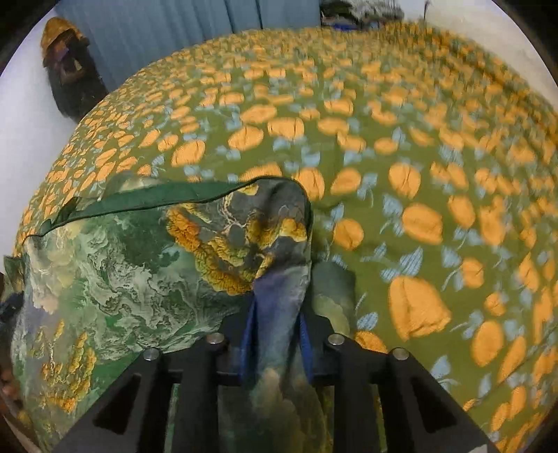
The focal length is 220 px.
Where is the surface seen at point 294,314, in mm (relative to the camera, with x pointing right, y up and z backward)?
(9, -33, -92)

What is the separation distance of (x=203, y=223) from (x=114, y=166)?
25.7 cm

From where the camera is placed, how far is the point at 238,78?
342 mm

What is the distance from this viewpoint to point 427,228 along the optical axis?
5.39 inches

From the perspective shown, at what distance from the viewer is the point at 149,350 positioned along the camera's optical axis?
63 mm

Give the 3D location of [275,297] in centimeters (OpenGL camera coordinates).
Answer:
(0.0, -2.6, -9.8)

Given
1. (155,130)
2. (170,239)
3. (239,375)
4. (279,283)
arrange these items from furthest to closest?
(155,130) → (170,239) → (279,283) → (239,375)

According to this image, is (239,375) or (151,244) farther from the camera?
(151,244)

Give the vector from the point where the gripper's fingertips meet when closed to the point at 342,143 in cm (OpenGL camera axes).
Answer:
(6.8, 13.7, -6.7)

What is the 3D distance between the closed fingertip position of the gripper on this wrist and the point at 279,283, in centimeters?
3.2

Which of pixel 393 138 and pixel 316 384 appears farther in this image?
pixel 393 138

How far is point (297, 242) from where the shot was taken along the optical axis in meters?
0.108

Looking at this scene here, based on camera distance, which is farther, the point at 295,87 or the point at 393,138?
the point at 295,87

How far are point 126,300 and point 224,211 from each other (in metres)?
0.091

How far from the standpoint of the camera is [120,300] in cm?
11.3

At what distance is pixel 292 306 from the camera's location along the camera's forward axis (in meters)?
0.094

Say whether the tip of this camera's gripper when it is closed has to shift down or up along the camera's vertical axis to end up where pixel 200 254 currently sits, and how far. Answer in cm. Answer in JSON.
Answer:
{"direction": "up", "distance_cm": 2.9}

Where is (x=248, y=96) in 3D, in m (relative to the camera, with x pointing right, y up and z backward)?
(-0.043, 0.235, -0.286)

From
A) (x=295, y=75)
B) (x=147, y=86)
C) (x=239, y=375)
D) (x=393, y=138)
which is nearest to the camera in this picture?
(x=239, y=375)

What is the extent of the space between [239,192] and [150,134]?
266 mm

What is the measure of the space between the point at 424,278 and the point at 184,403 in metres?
0.150

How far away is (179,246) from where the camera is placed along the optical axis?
0.408 ft

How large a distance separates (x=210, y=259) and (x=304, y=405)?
0.305 ft

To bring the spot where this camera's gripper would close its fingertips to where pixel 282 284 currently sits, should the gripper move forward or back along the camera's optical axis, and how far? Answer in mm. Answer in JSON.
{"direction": "back", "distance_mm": 28}

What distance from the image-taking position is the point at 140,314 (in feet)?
0.371

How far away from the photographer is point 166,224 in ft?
0.422
